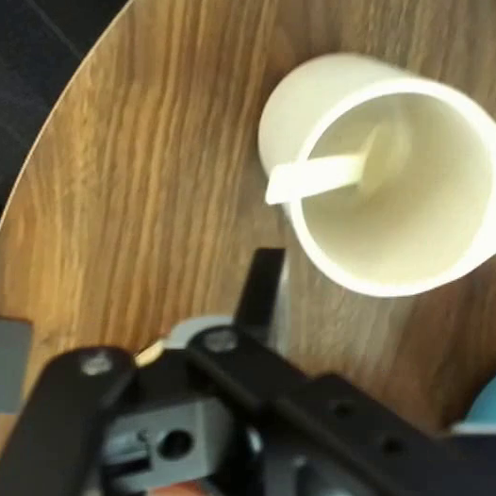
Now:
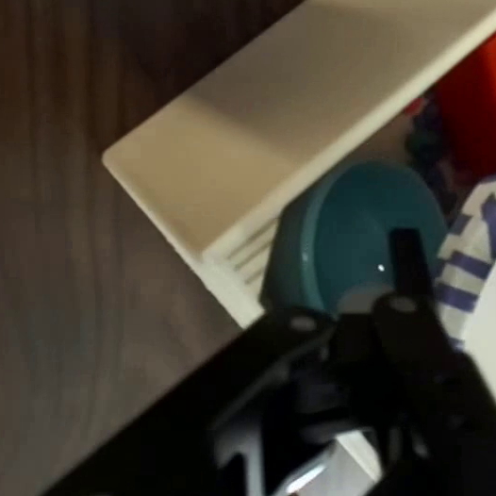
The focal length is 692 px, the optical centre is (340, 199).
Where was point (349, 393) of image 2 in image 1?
on the gripper
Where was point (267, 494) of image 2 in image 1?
on the gripper
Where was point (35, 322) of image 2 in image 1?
out of view
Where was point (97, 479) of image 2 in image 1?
on the gripper
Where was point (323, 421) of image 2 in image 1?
on the gripper
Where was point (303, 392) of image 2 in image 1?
on the gripper
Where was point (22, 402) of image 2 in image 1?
out of view
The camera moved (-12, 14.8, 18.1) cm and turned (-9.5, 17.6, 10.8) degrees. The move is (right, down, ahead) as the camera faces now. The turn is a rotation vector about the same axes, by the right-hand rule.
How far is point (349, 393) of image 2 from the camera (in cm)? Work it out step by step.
Same point in image 1: it moves with the camera, so can't triangulate
Depth ≈ 12.0 cm
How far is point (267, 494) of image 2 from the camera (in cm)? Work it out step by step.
Same point in image 1: it moves with the camera, so can't triangulate
Depth ≈ 10.6 cm
